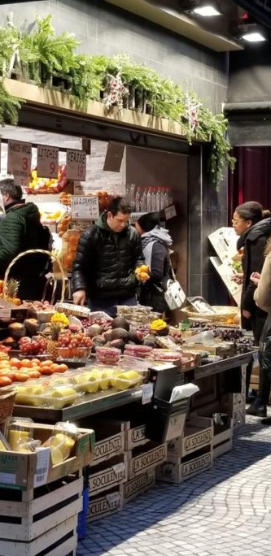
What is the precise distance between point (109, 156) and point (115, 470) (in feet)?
15.2

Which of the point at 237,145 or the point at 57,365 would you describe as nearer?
the point at 57,365

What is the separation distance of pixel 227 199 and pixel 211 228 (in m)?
0.79

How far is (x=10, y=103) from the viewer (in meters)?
7.25

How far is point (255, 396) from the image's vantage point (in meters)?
9.45

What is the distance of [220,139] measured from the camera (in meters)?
11.8

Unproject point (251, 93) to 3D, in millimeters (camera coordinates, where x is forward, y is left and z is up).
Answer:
(12140, -1569, 2494)

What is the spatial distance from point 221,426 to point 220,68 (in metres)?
6.28

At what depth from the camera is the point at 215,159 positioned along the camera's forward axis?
11.8 metres

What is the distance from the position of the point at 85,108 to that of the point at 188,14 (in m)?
2.54

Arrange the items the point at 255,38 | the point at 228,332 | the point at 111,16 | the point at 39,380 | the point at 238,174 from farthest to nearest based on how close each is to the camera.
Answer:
the point at 238,174 > the point at 255,38 > the point at 111,16 > the point at 228,332 > the point at 39,380

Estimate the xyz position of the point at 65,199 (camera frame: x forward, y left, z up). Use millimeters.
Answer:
(10790, 832, 934)

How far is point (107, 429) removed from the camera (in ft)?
19.0

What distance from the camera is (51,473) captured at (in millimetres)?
4502

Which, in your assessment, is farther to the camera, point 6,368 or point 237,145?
point 237,145

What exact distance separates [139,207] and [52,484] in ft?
22.4

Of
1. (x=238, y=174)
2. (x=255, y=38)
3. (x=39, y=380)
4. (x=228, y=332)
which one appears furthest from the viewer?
(x=238, y=174)

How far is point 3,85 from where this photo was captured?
286 inches

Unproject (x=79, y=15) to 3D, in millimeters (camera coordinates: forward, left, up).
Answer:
(9063, 568, 2649)

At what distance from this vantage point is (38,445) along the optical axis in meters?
4.76

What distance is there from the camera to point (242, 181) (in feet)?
49.3

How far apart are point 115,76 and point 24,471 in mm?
5770
